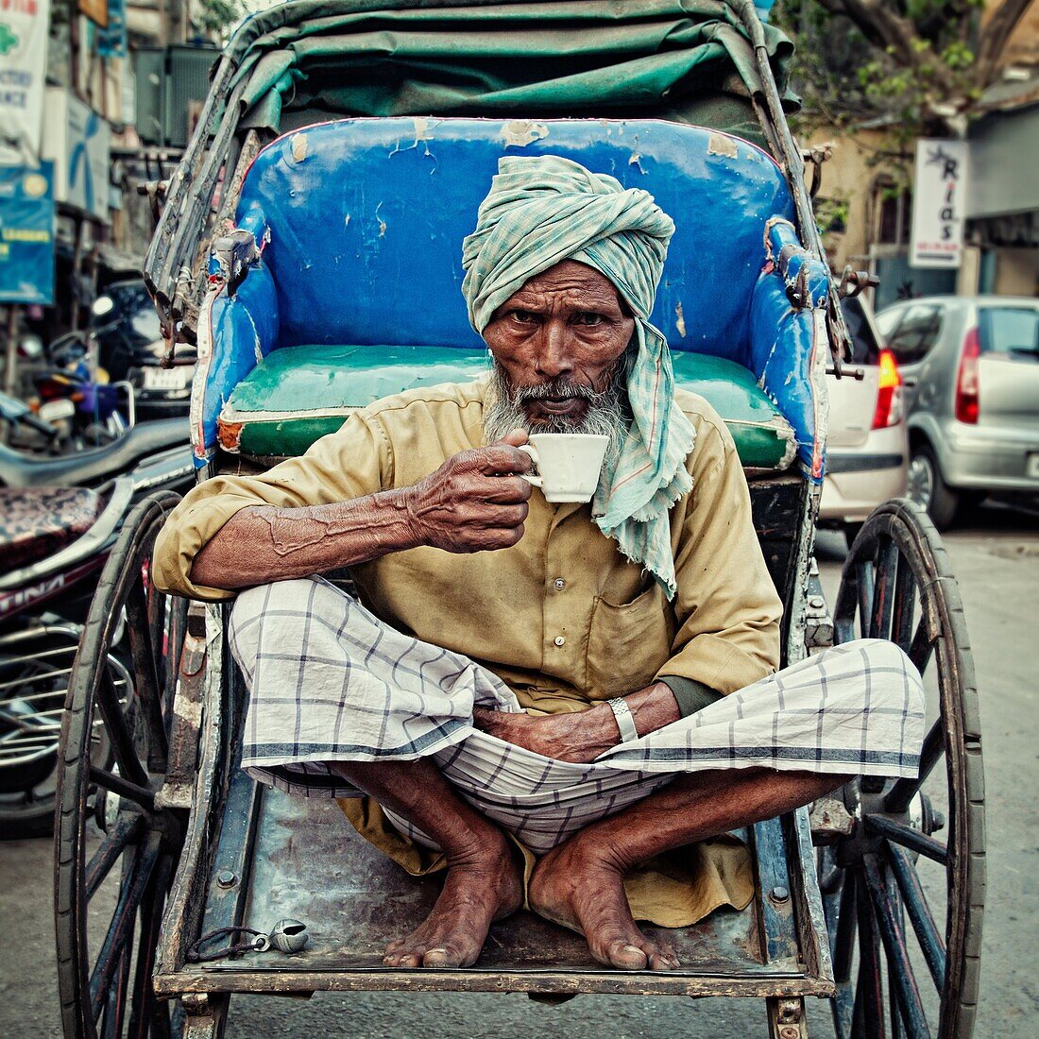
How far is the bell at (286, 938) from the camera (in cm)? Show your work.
Opposite edges: (269, 936), (309, 936)
Real size ≈ 6.6 cm
Size in pixels = 309 − 269 = 40 px
Focal length ≈ 1260 px
Depth = focal length × real size / size in pixels = 1260 × 6.6 / 40 = 207.9 cm
